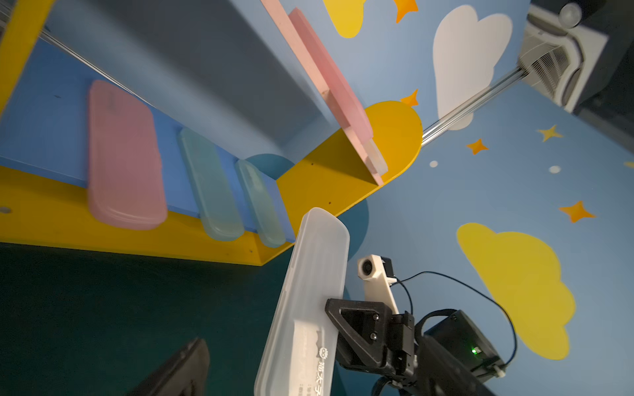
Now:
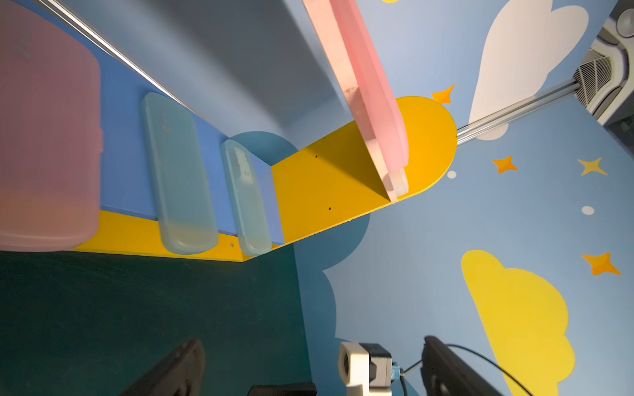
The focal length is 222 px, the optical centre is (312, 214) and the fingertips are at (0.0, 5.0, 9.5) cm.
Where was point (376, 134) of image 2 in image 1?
[349, 120]
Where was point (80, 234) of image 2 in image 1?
[156, 217]
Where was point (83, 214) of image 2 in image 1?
[158, 204]
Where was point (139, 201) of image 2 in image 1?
[187, 202]
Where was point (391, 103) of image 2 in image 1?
[350, 93]
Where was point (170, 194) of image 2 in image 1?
[207, 195]
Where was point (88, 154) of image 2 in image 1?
[155, 167]
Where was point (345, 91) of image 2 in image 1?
[322, 94]
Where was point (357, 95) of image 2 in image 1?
[330, 95]
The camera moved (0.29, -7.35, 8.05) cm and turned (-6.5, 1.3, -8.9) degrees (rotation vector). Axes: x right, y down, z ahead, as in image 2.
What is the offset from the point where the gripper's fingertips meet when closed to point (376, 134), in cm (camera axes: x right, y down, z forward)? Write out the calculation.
In image 1: (349, 120)
Lens distortion: small, but non-square pixels can throw off triangulation
Depth ~ 16.8 cm
Right of the camera ~ 4.8 cm
Down from the camera ~ -5.7 cm
From the fingertips = (right, down, depth) - fingertips = (4.8, -5.7, 16.8) - (0.0, 5.0, 9.5) = (4.8, -10.7, 7.3) cm
Between the fingers? no
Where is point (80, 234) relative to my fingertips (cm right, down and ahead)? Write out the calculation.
In image 1: (156, 217)
Lens distortion: small
With the camera's turn undone = (156, 217) rotated by (6.5, -1.3, 8.9) degrees = (150, 166)
Shift in x = 150 - 80 = 70 px
Pixels from centre = 150 - 312 = -162 px
Depth = (focal length * move right - pixels from centre * move ahead) / shift = (222 * 0.29 - (-162) * 8.05) / 70 = (64.38 - (-1304.1)) / 70 = 1368.48 / 70 = 19.5 cm
Right of the camera ~ -20.5 cm
Down from the camera ~ 1.5 cm
From the fingertips = (right, down, depth) - fingertips = (-20.5, 1.5, 19.5) - (0.0, 5.0, 9.5) = (-20.5, -3.5, 10.0) cm
Between the fingers? no
